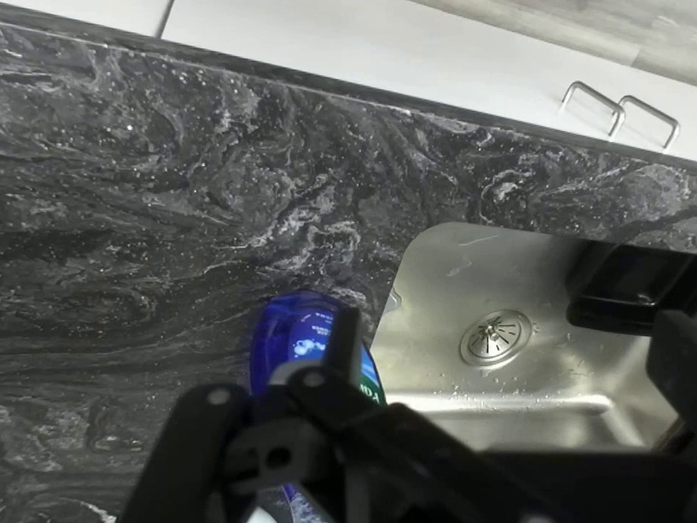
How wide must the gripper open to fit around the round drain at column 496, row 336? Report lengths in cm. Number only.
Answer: 11.3
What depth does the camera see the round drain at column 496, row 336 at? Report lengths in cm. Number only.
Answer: 80.5
